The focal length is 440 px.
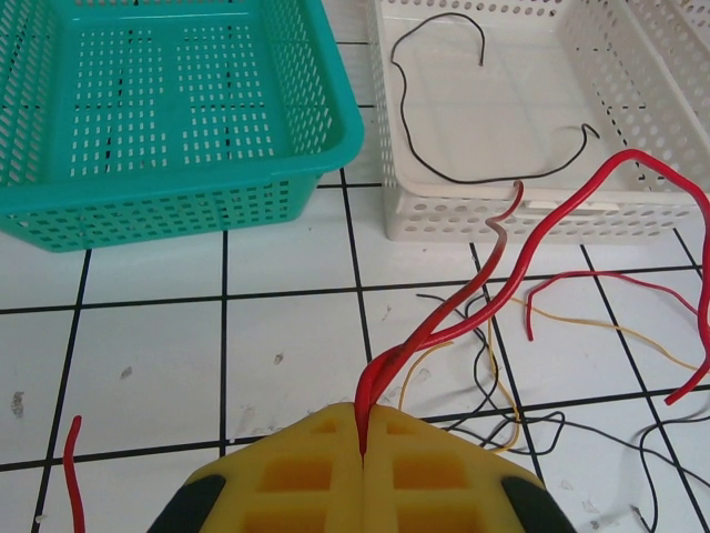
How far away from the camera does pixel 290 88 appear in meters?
0.377

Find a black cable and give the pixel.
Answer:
(438, 172)

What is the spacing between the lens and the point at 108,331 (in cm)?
29.8

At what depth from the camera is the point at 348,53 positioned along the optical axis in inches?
18.39

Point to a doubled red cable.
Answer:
(446, 310)

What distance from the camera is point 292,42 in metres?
0.367

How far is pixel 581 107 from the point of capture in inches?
18.25

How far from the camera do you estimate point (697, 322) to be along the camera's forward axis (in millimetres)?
351

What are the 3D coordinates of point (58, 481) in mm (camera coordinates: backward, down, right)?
(-252, 123, -171)

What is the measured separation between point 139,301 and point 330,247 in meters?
0.145

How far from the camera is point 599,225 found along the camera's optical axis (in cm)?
34.4

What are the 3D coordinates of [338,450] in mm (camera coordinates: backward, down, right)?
(-72, 30, -2)

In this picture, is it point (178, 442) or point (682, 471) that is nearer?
point (178, 442)

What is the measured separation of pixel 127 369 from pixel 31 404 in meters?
0.057

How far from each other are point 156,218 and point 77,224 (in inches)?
1.86

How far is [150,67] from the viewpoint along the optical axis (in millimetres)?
423

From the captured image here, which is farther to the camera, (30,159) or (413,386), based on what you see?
(30,159)

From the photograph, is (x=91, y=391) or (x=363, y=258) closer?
(x=91, y=391)

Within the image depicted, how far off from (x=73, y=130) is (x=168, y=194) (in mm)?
212
